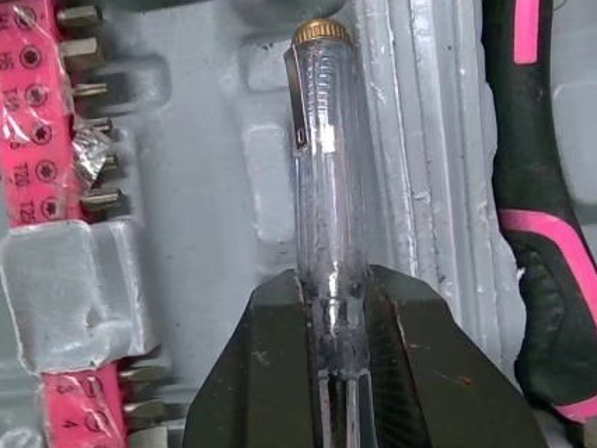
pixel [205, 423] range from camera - 0.064 meters
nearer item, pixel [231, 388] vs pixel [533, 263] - Pixel [231, 388]
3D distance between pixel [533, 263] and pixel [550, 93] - 0.033 meters
